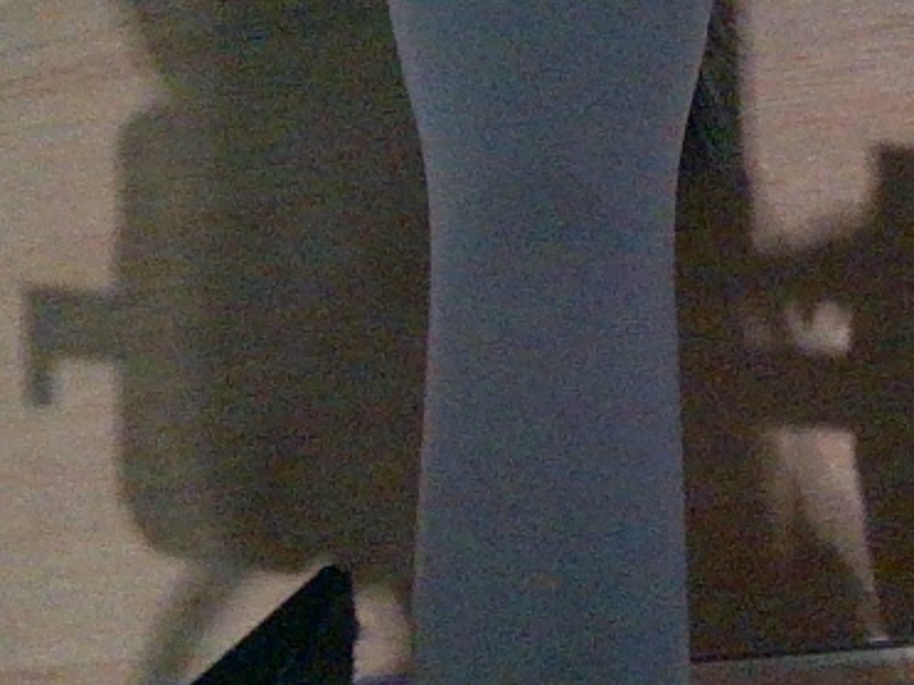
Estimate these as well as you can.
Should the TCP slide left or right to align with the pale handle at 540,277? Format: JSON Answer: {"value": "left"}
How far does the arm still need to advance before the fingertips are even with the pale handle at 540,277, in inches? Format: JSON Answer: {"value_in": 0.4}
